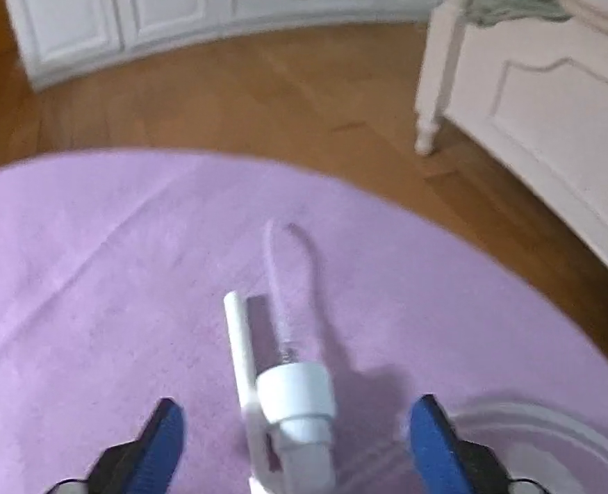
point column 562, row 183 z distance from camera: 821 mm
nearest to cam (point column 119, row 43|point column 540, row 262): point column 540, row 262
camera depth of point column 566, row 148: 776 mm
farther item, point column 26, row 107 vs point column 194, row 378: point column 26, row 107
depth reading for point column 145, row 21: 1629 mm
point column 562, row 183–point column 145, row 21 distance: 1723 mm
